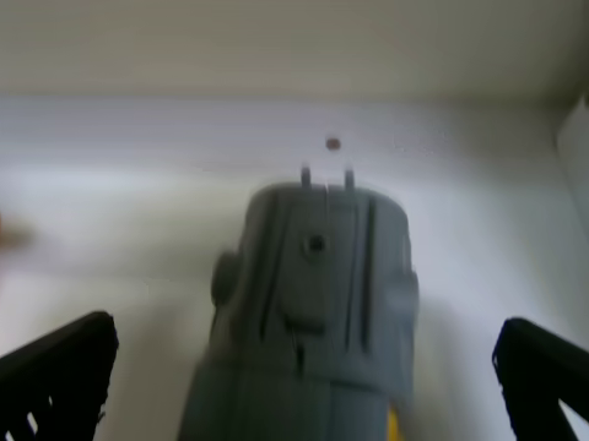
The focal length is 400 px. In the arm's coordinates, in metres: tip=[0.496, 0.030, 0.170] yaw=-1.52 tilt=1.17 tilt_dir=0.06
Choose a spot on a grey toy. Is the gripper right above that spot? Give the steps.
Grey toy: pixel (317, 245)
Where the gripper would land: (283, 368)
Offset right in the image: about 0.008 m
Offset up in the image: about 0.017 m
Image right, in the arm's axes = (cos(yaw), sin(yaw)) = (cos(-1.52), sin(-1.52)) = (0.051, -0.999)
Image up, in the arm's axes = (-sin(yaw), cos(yaw)) = (0.999, 0.051)
Move = offset right * image right + offset up * image up = 0.008 * (0.051, -0.999) + 0.017 * (0.999, 0.051) = (0.017, -0.007) m
New position = tip + move = (0.496, 0.030) + (0.017, -0.007) = (0.513, 0.023) m
Length of the move = sqrt(0.017^2 + (-0.007)^2) = 0.018 m
Lined up (within 0.02 m)? 0.018 < 0.02, so yes
